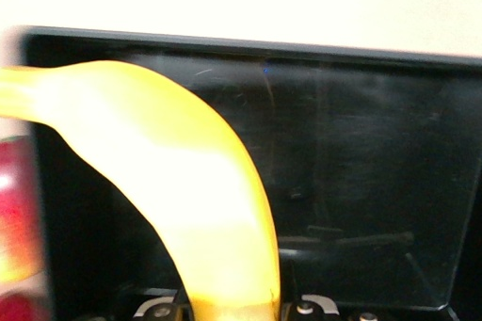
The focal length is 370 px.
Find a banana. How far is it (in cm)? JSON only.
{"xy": [188, 186], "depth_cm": 9.5}
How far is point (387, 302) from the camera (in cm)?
33.3
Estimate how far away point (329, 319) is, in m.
0.120
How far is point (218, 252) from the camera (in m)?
0.103
